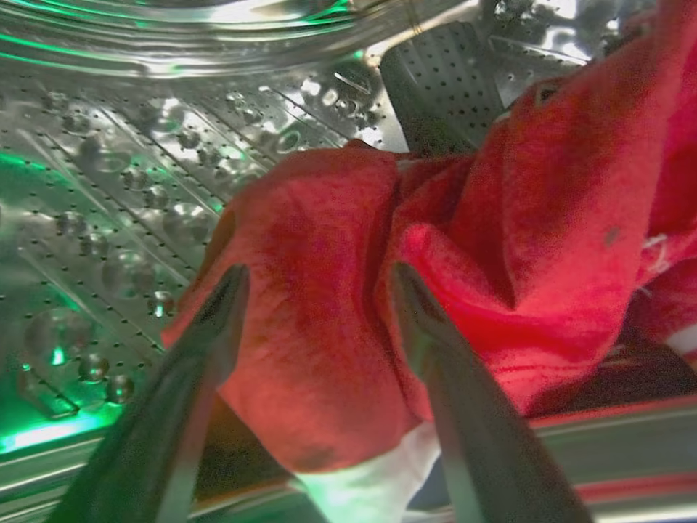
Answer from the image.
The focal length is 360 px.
- quick check: the surface at (x=653, y=310) or the surface at (x=642, y=410) closer to cam?
A. the surface at (x=642, y=410)
B. the surface at (x=653, y=310)
- A
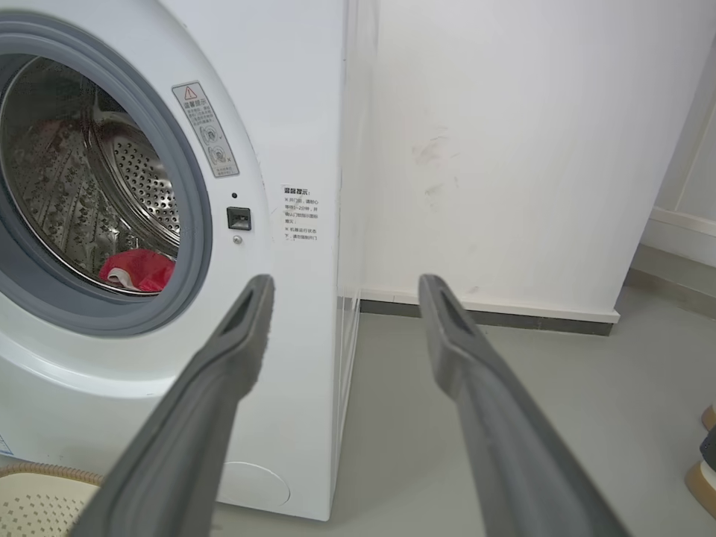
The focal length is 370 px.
- quick check: the surface at (x=682, y=77) or the clothes seen at (x=140, y=270) closer to cam?
A. the surface at (x=682, y=77)
B. the clothes seen at (x=140, y=270)
- B
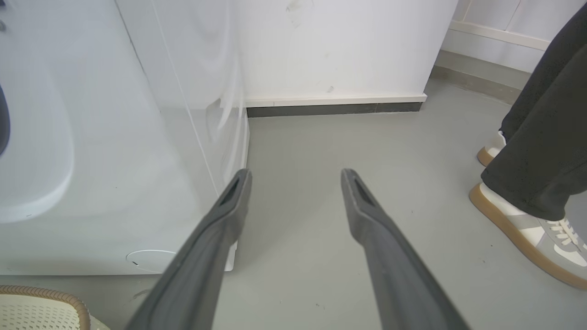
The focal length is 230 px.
- quick check: the surface at (x=150, y=261) or the dark skirting seen at (x=335, y=109) closer to cam?
A. the surface at (x=150, y=261)
B. the dark skirting seen at (x=335, y=109)
- A
